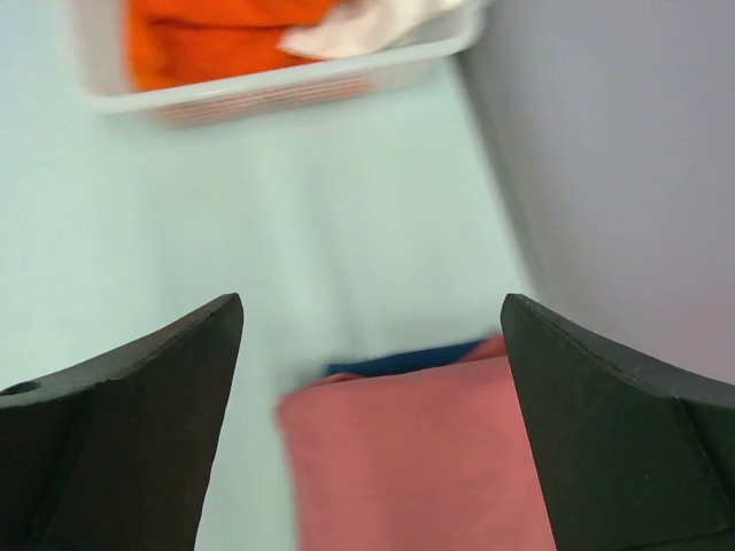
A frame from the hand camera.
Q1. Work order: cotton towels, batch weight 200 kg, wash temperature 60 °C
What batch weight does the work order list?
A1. 200 kg

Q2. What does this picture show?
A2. Two dark gripper fingers reach over a pale surface with a piece of coral-red fabric between them and a white container holding orange and off-white fabric at the top.

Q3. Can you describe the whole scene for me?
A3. A pale, slightly greenish surface fills much of the view, with a plain grey-lilac surface along the right side. A coral-red piece of fabric with a bit of dark blue at its upper edge lies at the bottom, and a whitish bin with orange and off-white cloth sits at the top. Two dark gripper fingers come in from the lower left and lower right, and the background is a little blurry.

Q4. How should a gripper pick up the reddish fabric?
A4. Pinch a fold of it gently and lift slowly so it doesn't slip out.

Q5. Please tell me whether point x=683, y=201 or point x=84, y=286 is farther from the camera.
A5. point x=84, y=286

